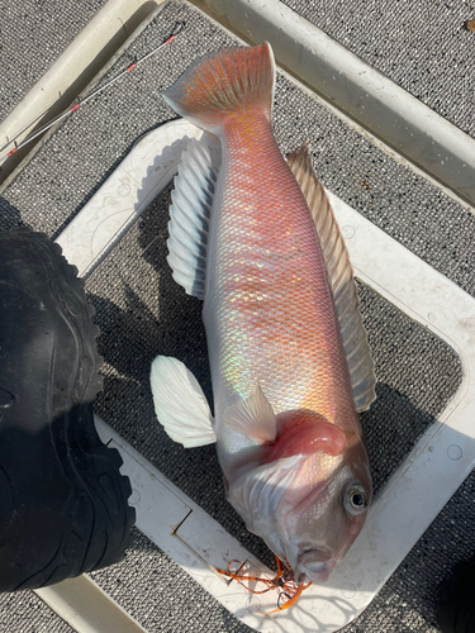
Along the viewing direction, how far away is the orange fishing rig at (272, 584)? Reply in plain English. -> From the viewpoint of this photo, the orange fishing rig at (272, 584) is 54.1 cm away.
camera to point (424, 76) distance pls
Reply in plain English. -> Point (424, 76) has a depth from the camera of 60.4 cm.
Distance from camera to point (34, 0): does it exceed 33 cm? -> yes
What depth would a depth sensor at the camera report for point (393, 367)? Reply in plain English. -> The depth at point (393, 367) is 57.1 cm.
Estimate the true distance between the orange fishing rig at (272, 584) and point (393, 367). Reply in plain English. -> The distance of the orange fishing rig at (272, 584) from point (393, 367) is about 21.2 cm.
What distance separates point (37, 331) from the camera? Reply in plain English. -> From the look of it, point (37, 331) is 50.0 cm from the camera.
